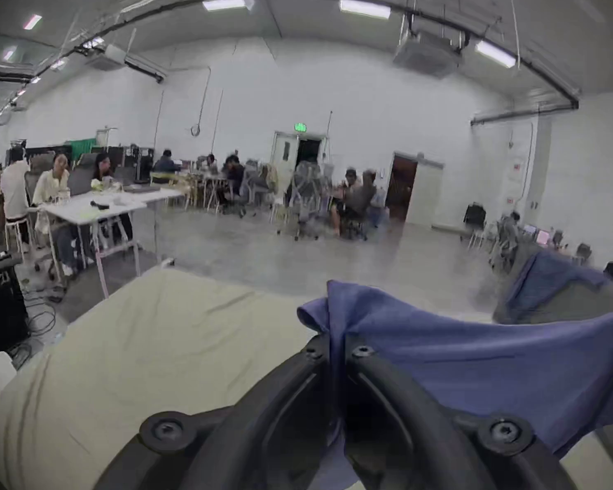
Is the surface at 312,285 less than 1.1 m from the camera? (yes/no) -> no
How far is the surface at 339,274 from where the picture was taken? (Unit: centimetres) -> 276.1 cm
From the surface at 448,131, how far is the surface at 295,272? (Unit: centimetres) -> 659.1 cm
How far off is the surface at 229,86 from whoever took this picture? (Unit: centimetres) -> 605.0 cm
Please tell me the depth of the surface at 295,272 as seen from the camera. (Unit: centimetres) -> 264.8 cm
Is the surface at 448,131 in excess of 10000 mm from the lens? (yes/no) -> no
